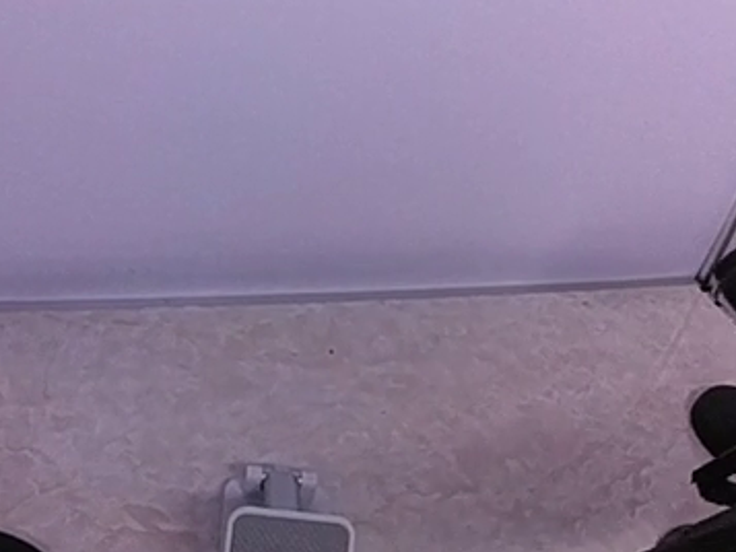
**Question:** camera to the point at 382,101 distance pls
Measure in cm.
**Answer:** 57.2

**Question:** Estimate the camera's range to the point at 607,268. Measure in cm.
**Answer:** 79.6

**Question:** does the point at 646,3 exceed 120 centimetres in distance from the camera
**Answer:** no

**Question:** Distance of the point at 549,38 from the lens in cm?
**Answer:** 59.0

